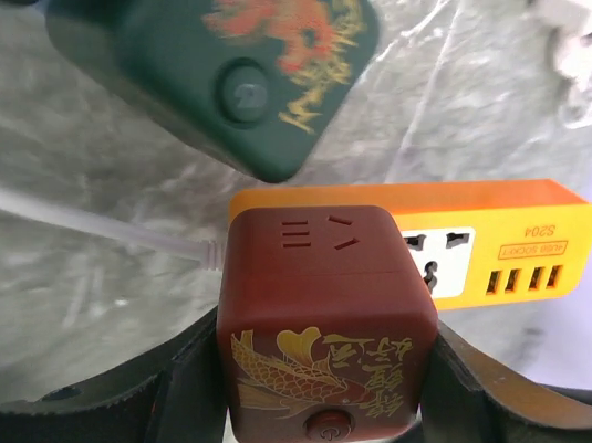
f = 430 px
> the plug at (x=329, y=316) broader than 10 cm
nope
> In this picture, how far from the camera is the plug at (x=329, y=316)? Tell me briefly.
Measured from the camera, the plug at (x=329, y=316) is 0.102 m away.
